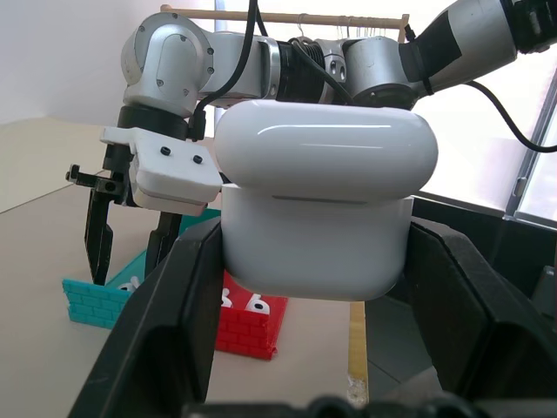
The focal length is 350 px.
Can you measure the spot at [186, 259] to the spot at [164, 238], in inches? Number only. 7.5
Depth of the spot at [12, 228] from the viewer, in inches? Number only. 13.6
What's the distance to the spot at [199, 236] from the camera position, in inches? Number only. 3.3
